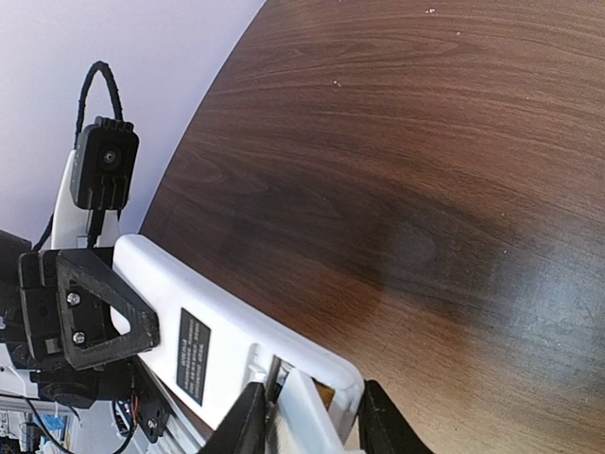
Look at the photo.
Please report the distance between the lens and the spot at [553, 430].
0.130 m

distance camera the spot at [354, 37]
0.337 m

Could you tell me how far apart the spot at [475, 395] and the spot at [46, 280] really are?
0.267 m

